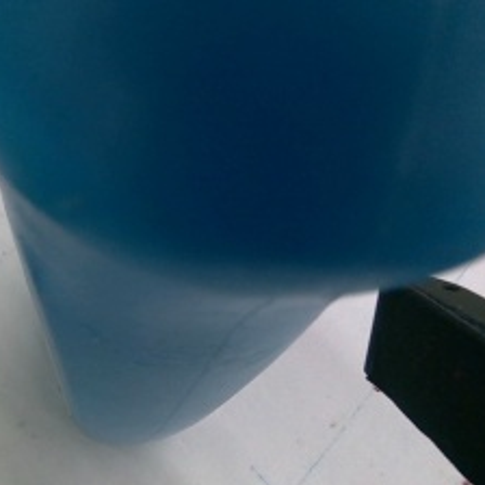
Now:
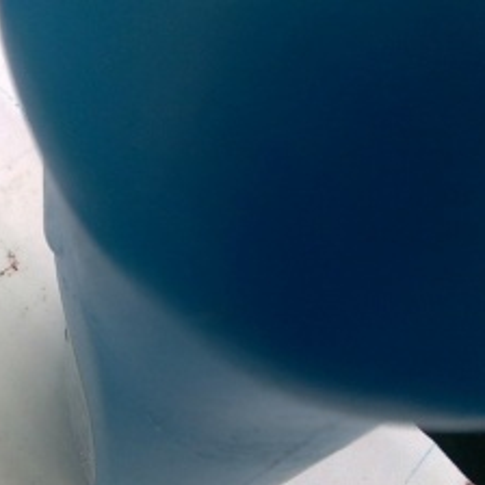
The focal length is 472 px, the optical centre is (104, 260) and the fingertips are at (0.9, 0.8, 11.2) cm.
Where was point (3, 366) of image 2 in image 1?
out of view
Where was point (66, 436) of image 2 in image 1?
[46, 371]
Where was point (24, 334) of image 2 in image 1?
[3, 279]
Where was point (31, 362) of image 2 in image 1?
[11, 305]
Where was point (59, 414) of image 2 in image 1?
[39, 352]
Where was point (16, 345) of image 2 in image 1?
out of view
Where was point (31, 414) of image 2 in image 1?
[13, 354]
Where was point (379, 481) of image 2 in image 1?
[341, 399]
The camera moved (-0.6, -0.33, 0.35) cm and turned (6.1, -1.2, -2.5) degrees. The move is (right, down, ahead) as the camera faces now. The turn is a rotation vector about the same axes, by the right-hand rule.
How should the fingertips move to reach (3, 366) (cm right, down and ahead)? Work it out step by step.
Match in image 1: out of view, so can't triangulate
Depth by eye ≈ 17.6 cm
Right of the camera = (x - centre x) × depth / focal length = (3 - 104) × 17.6 / 472 = -3.8 cm
Down from the camera = (y - centre y) × depth / focal length = (366 - 260) × 17.6 / 472 = 4.0 cm
Offset = (right, down, depth) - fingertips = (-3.8, 4.0, 17.6) - (0.9, 0.8, 11.2) = (-4.7, 3.2, 6.4) cm
Between the fingers? no
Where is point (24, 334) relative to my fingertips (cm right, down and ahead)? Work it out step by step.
Match in image 1: (3, 279)
Lens distortion: small
Corrected for the turn = (3, 279) rotated by (-6.1, 1.2, 2.5) degrees = (11, 325)
Parallax in x = 11 - 24 = -13 px
Pixels from centre = 11 - 104 = -93 px
Depth = (focal length × move right - pixels from centre × move ahead) / parallax = (472 × (-0.6) - (-93) × 0.35) / (-13) = (-283.2 - (-32.55)) / (-13) = -250.65 / (-13) = 19.3 cm
Right of the camera = (x - centre x) × depth / focal length = (24 - 104) × 19.3 / 472 = -3.3 cm
Down from the camera = (y - centre y) × depth / focal length = (334 - 260) × 19.3 / 472 = 3.0 cm
Offset = (right, down, depth) - fingertips = (-3.3, 3.0, 19.3) - (0.9, 0.8, 11.2) = (-4.2, 2.2, 8.1) cm
Between the fingers? no
